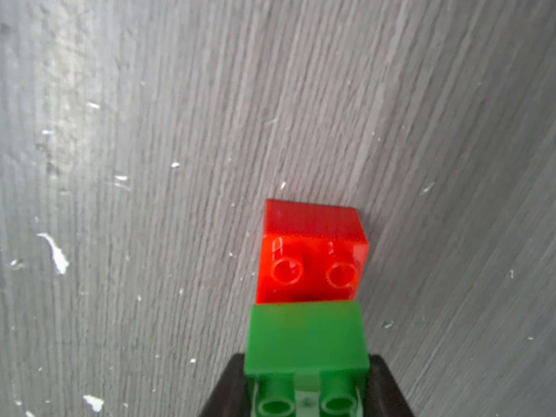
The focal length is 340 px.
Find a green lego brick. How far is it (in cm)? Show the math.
Location: (308, 359)
Endpoints: (246, 374), (368, 369)
Apparent size = sqrt((368 - 246)^2 + (374 - 369)^2) = 122 px
Actual size: about 3.0 cm
Depth = focal length * actual size / apparent size = 340 * 3.0 / 122 = 8.4 cm
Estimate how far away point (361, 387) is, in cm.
8.7
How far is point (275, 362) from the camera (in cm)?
8.4
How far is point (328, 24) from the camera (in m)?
0.09
